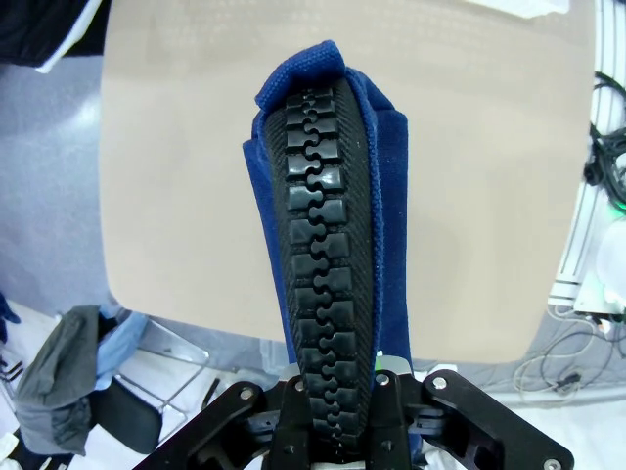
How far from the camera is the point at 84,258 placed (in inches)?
60.84

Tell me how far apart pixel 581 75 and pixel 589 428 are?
1.802m

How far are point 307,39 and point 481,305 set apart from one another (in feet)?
1.188

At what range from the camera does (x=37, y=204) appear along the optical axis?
149.3 centimetres

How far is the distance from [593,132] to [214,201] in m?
0.557

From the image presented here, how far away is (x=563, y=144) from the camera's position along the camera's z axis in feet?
1.061

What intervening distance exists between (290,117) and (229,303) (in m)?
0.391

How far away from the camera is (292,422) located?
8.8 cm

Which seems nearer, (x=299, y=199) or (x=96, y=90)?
(x=299, y=199)

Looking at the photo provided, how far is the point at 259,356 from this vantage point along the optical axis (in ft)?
5.201

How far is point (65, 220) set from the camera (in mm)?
1495

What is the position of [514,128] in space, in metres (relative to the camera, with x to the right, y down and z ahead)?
(0.217, -0.121, 0.328)

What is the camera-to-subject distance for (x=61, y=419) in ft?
3.805

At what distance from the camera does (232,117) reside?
363 millimetres

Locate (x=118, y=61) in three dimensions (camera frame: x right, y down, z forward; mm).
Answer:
(-240, -221, 352)

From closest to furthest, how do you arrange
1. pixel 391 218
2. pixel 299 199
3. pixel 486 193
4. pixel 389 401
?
pixel 299 199 < pixel 389 401 < pixel 391 218 < pixel 486 193

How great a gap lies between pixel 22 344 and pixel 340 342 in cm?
297.4

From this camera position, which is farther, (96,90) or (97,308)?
(97,308)

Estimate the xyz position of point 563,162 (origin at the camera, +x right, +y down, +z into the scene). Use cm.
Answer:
(28.6, -9.0, 32.9)

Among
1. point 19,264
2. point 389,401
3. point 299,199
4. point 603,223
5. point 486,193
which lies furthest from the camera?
point 19,264

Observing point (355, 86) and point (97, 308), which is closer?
point (355, 86)

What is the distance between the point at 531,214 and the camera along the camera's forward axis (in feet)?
1.163

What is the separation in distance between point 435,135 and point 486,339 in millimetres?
264
